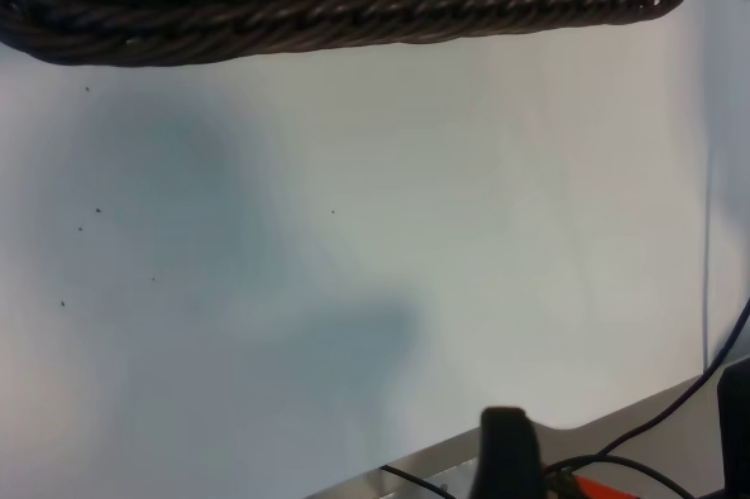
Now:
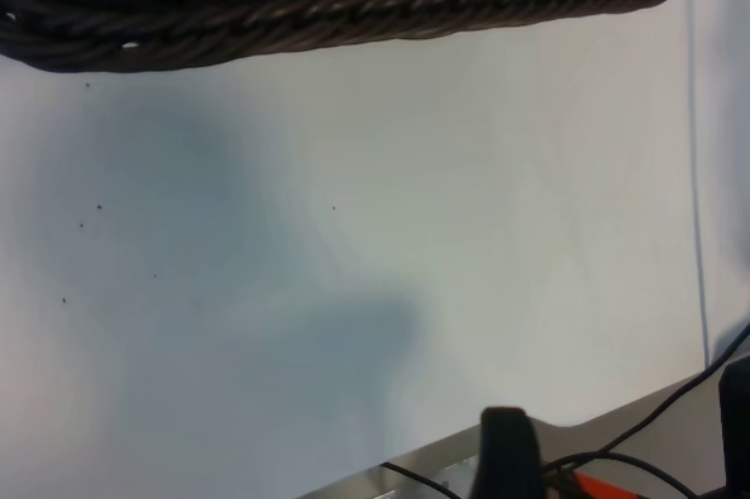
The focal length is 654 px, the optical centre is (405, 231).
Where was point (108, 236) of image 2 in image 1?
[108, 237]
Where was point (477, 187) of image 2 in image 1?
[477, 190]
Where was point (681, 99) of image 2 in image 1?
[679, 103]
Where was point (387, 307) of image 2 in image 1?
[387, 310]
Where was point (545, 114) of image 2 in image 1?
[545, 117]
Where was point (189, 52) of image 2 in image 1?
[191, 53]
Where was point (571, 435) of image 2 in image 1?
[569, 438]
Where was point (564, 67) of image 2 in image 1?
[564, 71]
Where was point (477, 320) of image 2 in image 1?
[476, 323]
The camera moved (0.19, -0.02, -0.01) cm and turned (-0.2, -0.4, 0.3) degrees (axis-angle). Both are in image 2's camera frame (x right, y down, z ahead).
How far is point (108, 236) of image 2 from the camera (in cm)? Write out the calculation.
Match in image 1: (108, 237)
Lens distortion: small
Corrected for the turn = (108, 237) rotated by (0.2, 0.4, -0.3) degrees = (114, 236)
Disparity in x = 114 - 108 = 6 px, too small to triangulate
Estimated depth: about 21.3 cm
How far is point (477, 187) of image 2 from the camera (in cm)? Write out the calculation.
Match in image 1: (477, 190)
Lens distortion: small
Corrected for the turn = (477, 190) rotated by (0.2, 0.4, -0.3) degrees = (481, 187)
Disparity in x = 481 - 477 = 4 px, too small to triangulate
Estimated depth: about 28.6 cm
